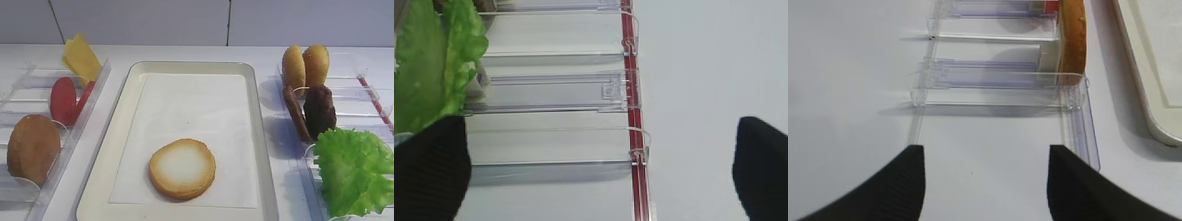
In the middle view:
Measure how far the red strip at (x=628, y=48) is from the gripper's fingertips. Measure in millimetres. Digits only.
235
